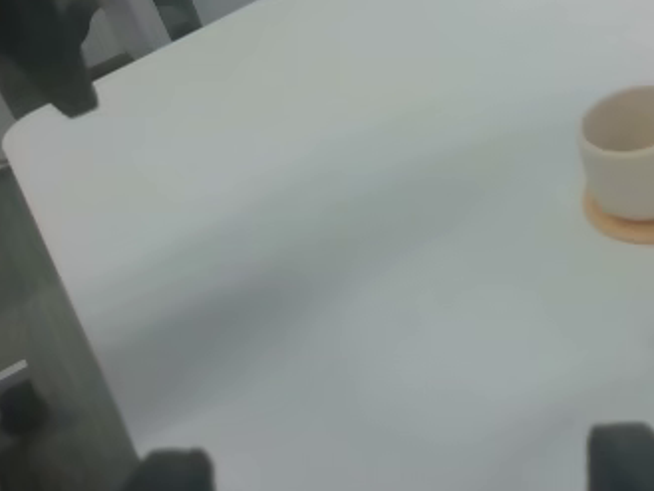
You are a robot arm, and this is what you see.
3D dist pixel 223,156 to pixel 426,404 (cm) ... 25.9
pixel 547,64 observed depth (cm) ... 66.4
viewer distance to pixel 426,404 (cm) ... 48.4
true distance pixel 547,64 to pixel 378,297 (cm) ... 19.6
